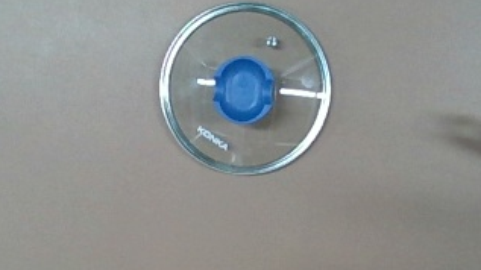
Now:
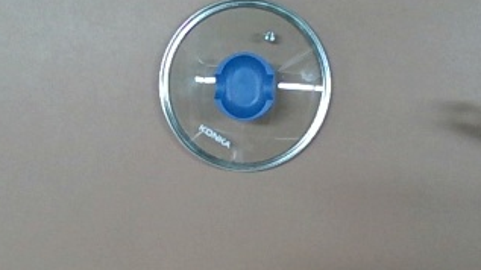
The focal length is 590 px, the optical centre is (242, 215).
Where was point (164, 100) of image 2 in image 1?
[164, 101]
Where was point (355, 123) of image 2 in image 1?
[354, 132]
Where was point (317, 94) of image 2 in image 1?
[317, 101]
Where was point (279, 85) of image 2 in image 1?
[280, 91]
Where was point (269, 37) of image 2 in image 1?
[271, 42]
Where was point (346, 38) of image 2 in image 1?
[348, 46]
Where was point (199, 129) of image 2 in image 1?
[198, 131]
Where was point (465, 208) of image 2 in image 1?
[460, 222]
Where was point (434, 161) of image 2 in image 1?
[432, 173]
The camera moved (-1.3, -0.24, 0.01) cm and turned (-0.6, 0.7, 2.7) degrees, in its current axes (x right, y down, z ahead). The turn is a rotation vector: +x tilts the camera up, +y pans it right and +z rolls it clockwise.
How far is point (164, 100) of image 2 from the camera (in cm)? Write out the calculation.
Match in image 1: (164, 101)
Lens distortion: small
Without the rotation = (164, 101) rotated by (0.6, -0.7, -2.7) degrees = (151, 98)
Shift in x = 151 - 164 = -13 px
Pixels from centre = 151 - 242 = -91 px
Depth = (focal length × move right - pixels from centre × move ahead) / shift = (590 × (-1.3) - (-91) × 0.01) / (-13) = (-767 - (-0.91)) / (-13) = -766.09 / (-13) = 58.9 cm
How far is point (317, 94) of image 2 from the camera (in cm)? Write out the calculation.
Match in image 1: (317, 101)
Lens distortion: small
Without the rotation = (317, 101) rotated by (0.6, -0.7, -2.7) degrees = (304, 92)
Shift in x = 304 - 317 = -13 px
Pixels from centre = 304 - 242 = 62 px
Depth = (focal length × move right - pixels from centre × move ahead) / shift = (590 × (-1.3) - 62 × 0.01) / (-13) = (-767 - 0.62) / (-13) = -767.62 / (-13) = 59.0 cm
